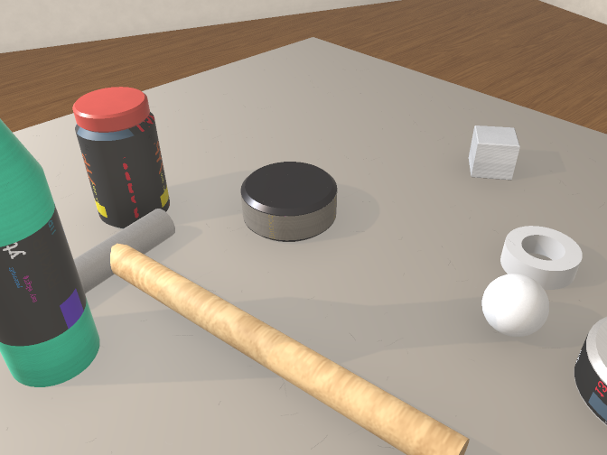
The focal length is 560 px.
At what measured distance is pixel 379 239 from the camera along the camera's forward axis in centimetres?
47.9

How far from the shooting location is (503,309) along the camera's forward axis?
368 mm

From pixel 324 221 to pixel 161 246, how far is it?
0.142 m

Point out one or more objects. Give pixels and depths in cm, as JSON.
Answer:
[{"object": "jar", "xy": [121, 154], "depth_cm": 44.4}, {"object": "ball", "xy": [515, 305], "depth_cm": 36.5}, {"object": "cube", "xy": [493, 153], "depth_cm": 53.8}]

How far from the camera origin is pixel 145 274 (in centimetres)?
41.0

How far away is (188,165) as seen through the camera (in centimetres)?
58.3

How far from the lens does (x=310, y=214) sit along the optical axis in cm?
46.0

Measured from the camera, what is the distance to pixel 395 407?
1.032 ft

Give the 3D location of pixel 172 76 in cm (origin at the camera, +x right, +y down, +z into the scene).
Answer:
(-66.6, -76.7, 279.4)

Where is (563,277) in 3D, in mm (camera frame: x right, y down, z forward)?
(194, 37, 421)

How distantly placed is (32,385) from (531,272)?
1.184 feet

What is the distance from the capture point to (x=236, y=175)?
1.857 feet

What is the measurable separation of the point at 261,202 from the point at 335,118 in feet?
0.799

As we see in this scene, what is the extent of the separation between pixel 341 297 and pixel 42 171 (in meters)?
0.227

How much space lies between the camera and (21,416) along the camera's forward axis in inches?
13.37
